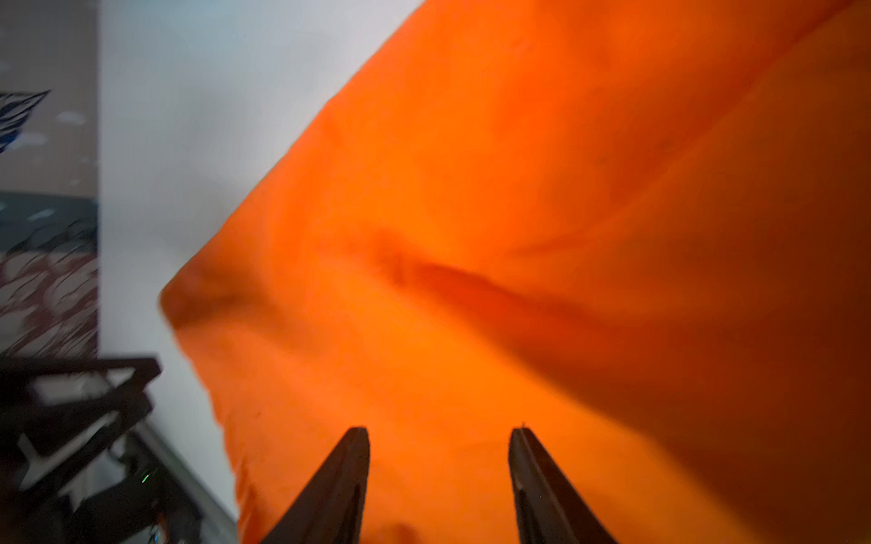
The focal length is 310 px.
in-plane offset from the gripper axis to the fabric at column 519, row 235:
3.7 centimetres right; 3.9 centimetres up.
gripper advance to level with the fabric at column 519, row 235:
6.7 centimetres.
